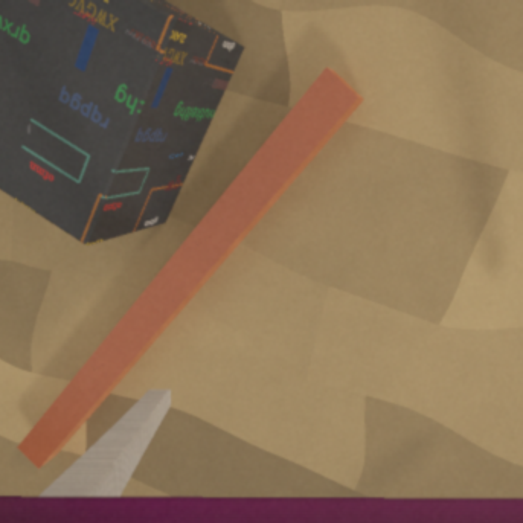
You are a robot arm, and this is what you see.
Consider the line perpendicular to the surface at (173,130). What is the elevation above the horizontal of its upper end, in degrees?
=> 0
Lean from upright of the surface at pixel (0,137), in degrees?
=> 90
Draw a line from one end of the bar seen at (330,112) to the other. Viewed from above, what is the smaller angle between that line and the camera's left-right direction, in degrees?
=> 49
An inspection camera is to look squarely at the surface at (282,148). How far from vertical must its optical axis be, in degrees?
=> 0
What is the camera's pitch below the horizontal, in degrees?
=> 66
